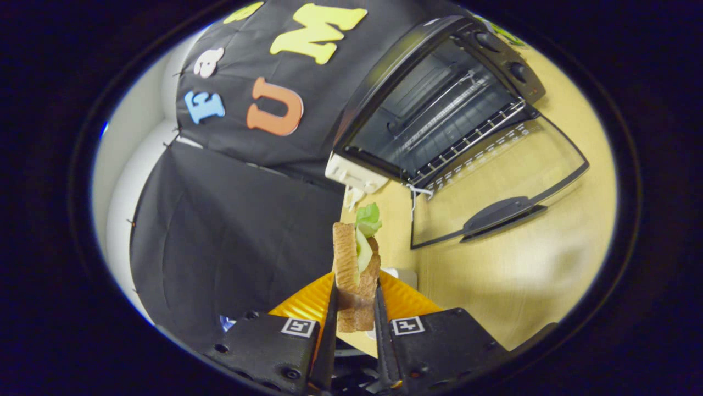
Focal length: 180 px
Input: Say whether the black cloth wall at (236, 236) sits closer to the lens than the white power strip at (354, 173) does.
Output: Nope
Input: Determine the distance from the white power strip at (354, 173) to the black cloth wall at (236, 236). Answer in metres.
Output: 0.712 metres
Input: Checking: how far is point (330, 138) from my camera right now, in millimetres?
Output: 671 millimetres
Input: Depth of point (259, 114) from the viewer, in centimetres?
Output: 58.7 centimetres
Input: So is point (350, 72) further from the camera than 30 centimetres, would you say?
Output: Yep
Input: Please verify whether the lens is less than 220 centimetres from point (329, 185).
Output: Yep
